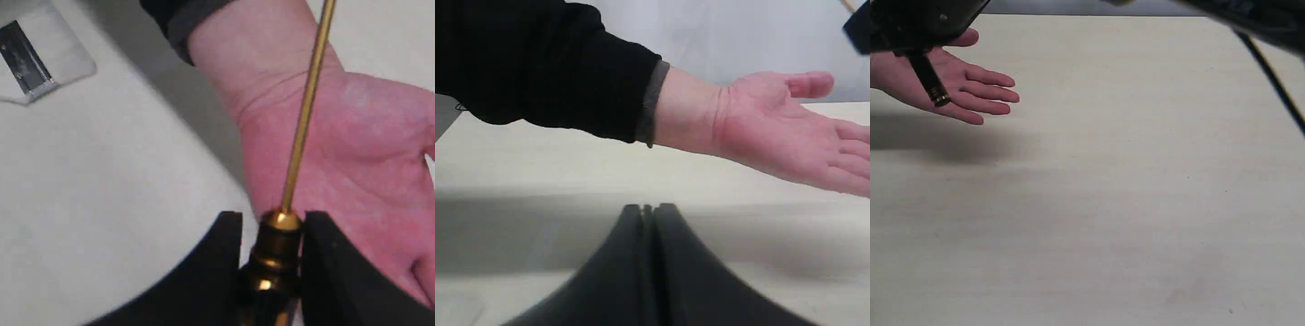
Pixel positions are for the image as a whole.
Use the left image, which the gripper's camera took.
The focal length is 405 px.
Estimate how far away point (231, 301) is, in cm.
7.0
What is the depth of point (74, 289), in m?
0.31
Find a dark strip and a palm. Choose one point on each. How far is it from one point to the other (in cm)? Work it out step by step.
Dark strip: at (20, 56), depth ≈ 38.9 cm
Palm: at (360, 149), depth ≈ 17.3 cm
Difference in the image plane ≈ 28.9 cm
Depth difference = 38.9 - 17.3 = 21.6 cm
Distance = √(difference in the image plane² + depth difference²) = √(28.9² + 21.6²) = 36.1 cm
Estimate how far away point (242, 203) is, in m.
0.33
